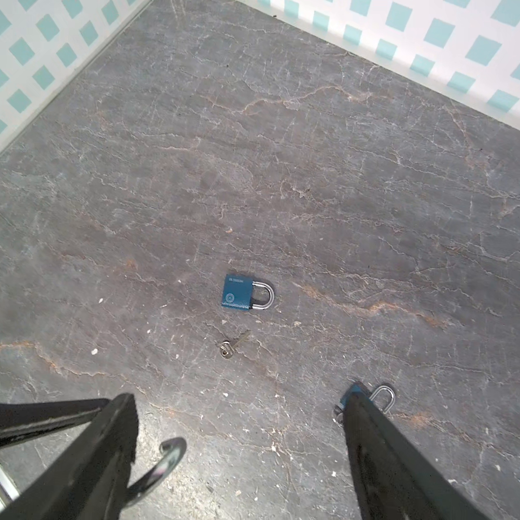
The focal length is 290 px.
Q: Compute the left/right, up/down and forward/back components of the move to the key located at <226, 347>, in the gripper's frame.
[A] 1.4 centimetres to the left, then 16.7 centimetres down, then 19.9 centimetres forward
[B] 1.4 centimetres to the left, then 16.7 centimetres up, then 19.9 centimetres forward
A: [A] 1.4 centimetres to the left, then 16.7 centimetres down, then 19.9 centimetres forward
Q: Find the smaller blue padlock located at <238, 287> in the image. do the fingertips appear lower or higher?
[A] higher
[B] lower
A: [B] lower
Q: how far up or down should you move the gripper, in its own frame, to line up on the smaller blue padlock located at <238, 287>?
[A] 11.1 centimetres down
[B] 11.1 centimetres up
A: [A] 11.1 centimetres down
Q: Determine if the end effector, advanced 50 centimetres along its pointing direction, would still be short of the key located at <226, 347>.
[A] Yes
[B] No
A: [B] No
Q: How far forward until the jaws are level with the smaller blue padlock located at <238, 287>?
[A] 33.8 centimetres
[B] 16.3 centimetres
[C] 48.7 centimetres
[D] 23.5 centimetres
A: [D] 23.5 centimetres
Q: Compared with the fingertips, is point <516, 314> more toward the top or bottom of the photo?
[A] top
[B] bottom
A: [A] top
